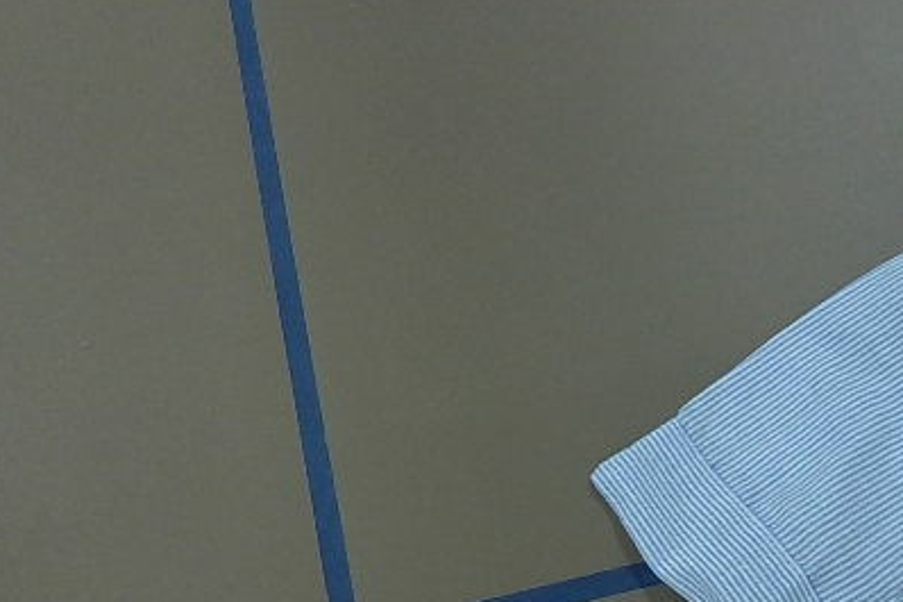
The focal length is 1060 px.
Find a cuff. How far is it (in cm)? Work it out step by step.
Pixel: (690, 525)
Opposite edges: (684, 596), (763, 528)
Size in the image = sqrt((763 - 684)**2 + (596 - 528)**2) = 104 px
Physical size ~ 4.0 cm
Distance = focal length * physical size / size in the image = 1060 * 4.0 / 104 = 40.8 cm
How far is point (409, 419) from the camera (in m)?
0.43
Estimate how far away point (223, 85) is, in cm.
48.5
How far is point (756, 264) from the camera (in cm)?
45.8
